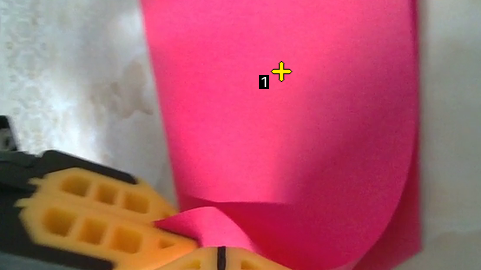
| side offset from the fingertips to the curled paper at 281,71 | 17 mm to the right |
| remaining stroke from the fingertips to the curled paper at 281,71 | 26 mm |
